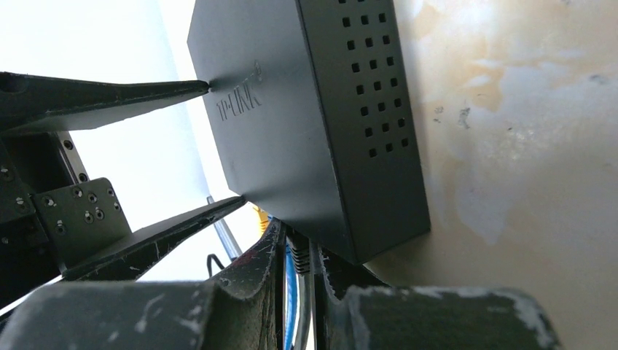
The black TP-LINK switch located at (296, 60) within 4 cm of the fingers' ends? Nope
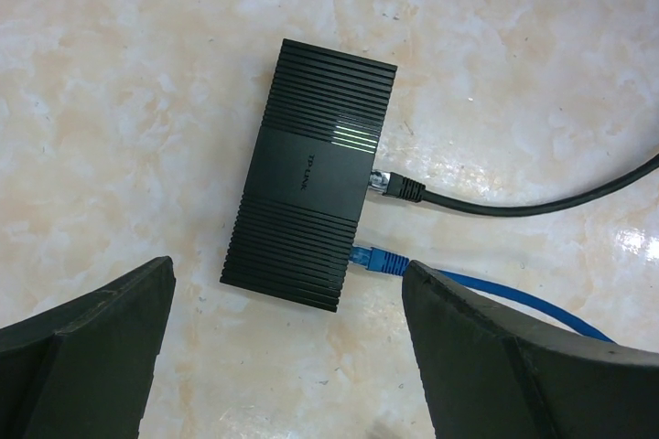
The adapter located at (329, 93) within 6 cm of the fingers' ends? Nope
